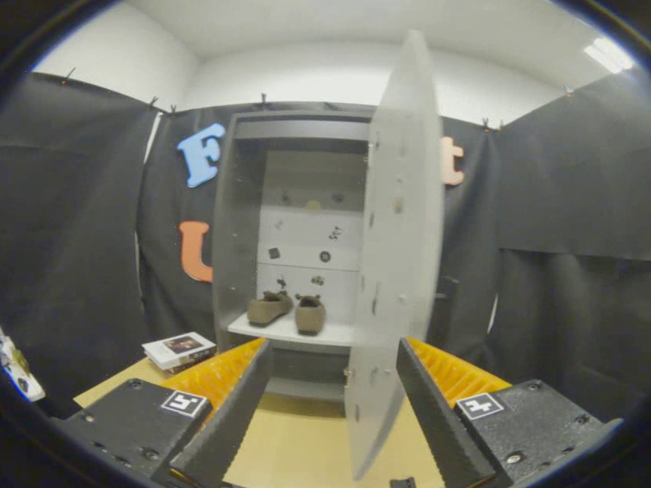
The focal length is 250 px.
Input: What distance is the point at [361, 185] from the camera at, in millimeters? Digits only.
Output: 813
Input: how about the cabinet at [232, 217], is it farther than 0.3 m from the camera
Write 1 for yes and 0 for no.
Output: 1
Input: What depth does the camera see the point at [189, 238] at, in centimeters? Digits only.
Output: 109.6
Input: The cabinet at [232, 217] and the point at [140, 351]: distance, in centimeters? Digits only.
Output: 113.9
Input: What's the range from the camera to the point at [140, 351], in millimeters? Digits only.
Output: 975
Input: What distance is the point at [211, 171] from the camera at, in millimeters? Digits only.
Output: 1141
